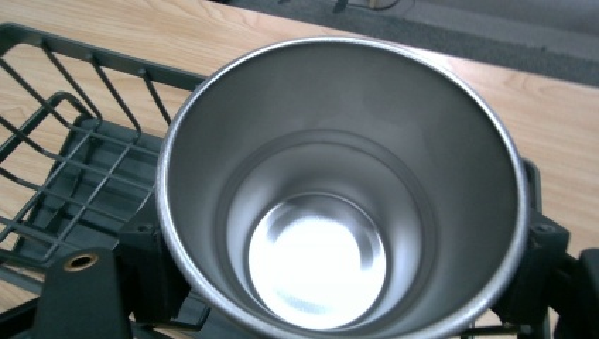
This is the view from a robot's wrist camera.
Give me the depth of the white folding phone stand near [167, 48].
I'd need a view that shows the white folding phone stand, and this one doesn't.
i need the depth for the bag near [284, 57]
This photo doesn't show any bag.
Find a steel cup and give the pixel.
[339, 205]
